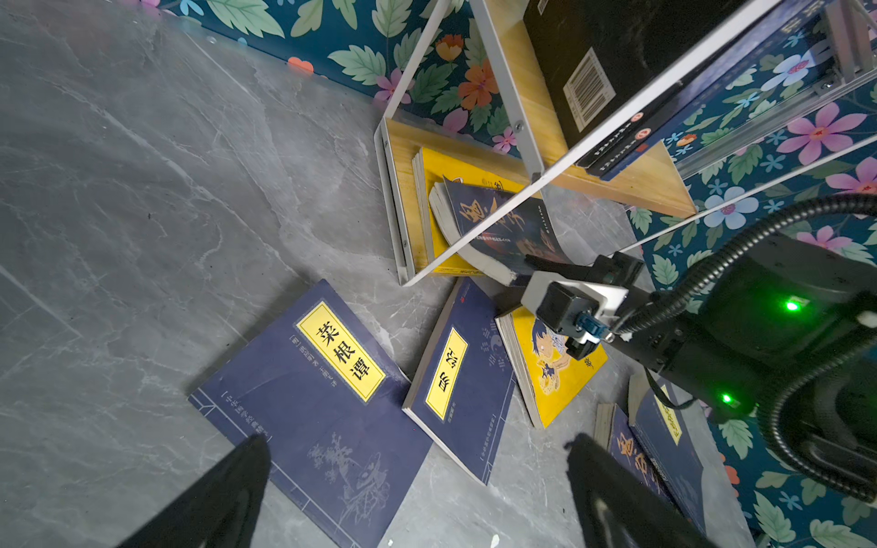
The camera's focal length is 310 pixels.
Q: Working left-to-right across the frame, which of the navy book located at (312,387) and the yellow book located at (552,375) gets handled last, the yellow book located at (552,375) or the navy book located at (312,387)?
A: The yellow book.
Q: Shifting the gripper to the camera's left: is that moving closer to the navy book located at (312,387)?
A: Yes.
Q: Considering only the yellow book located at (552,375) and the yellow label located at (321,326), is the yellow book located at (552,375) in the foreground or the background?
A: The background.
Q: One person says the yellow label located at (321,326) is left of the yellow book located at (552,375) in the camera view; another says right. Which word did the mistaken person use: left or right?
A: Right.
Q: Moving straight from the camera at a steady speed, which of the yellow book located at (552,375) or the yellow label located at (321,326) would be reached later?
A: The yellow book.
